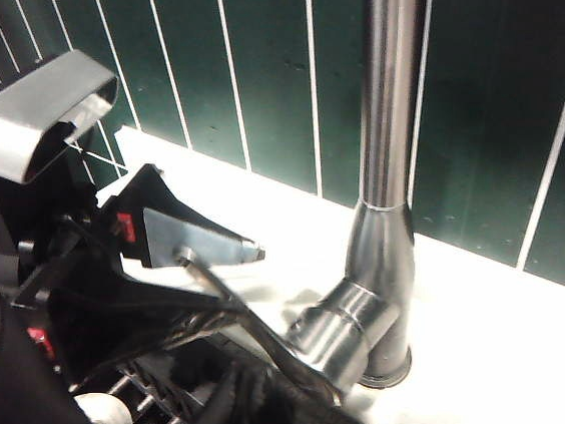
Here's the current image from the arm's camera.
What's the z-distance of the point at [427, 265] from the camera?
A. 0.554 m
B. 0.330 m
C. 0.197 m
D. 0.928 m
B
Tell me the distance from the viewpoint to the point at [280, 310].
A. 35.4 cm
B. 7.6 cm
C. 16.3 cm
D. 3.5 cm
A
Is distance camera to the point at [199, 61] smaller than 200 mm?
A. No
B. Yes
A
